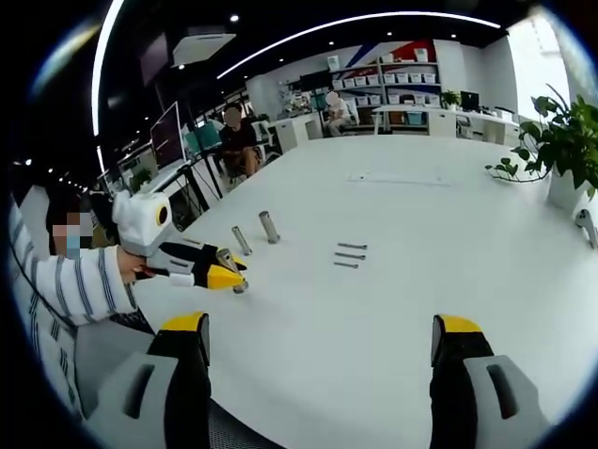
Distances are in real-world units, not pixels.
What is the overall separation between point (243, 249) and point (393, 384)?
1.089 feet

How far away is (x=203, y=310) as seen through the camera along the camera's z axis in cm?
28.7

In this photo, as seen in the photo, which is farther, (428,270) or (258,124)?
(258,124)

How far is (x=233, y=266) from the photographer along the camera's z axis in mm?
243

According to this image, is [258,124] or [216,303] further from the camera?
[258,124]

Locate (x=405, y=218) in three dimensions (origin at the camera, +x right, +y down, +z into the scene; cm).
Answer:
(20.2, -1.2, 33.9)

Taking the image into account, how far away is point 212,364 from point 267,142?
387.2 cm

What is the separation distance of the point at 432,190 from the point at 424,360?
1.255 ft

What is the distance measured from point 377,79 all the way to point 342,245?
5.46m

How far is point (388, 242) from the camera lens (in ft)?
1.00

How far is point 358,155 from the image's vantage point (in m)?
0.70

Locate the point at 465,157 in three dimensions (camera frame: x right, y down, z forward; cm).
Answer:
(59.9, -25.0, 50.1)

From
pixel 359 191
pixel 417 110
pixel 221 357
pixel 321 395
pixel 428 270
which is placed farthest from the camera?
pixel 417 110

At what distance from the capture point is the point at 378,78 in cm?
377.7

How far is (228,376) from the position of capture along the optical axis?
0.18 meters

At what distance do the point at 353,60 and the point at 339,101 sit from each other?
1.76m

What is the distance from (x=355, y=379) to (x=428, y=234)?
25.8 cm

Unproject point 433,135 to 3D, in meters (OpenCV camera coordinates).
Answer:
(1.846, -1.265, 2.088)

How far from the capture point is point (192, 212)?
2.33 m

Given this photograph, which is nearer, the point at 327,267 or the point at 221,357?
the point at 221,357

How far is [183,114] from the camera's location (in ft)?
4.74

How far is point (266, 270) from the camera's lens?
33.1 cm

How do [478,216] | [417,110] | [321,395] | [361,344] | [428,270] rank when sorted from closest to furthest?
[321,395], [361,344], [428,270], [478,216], [417,110]
